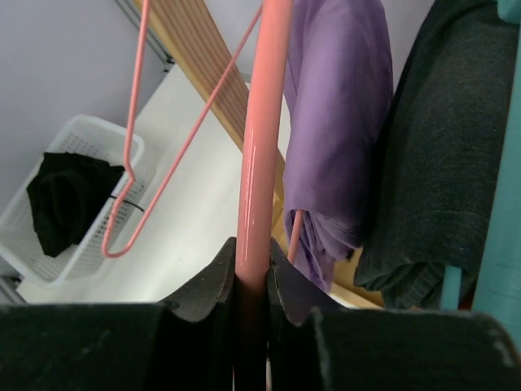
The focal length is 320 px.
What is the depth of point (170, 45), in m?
0.253
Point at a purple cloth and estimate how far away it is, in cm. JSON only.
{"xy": [339, 67], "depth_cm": 21.8}
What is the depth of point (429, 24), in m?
0.214
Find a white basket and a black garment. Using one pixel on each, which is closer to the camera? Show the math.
White basket: at (89, 136), depth ≈ 78.1 cm
Black garment: at (73, 185), depth ≈ 61.4 cm
Depths: 61.4 < 78.1
Closer to the camera: black garment
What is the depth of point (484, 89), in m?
0.167
